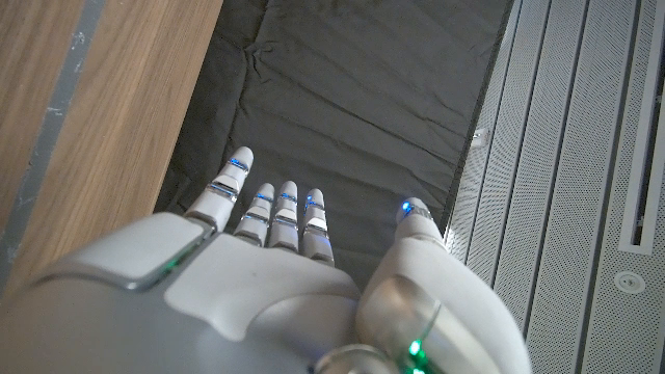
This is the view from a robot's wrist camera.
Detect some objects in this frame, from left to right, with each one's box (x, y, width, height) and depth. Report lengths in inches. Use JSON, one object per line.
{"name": "black cloth", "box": [156, 0, 351, 287], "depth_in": 28.0}
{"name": "grey perforated metal panel", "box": [446, 0, 76, 262], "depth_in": 62.3}
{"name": "grey perforated metal panel", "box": [467, 0, 83, 285], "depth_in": 57.3}
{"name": "grey perforated metal panel", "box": [495, 0, 91, 329], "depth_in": 48.3}
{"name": "grey perforated metal panel", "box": [527, 0, 109, 373], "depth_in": 39.7}

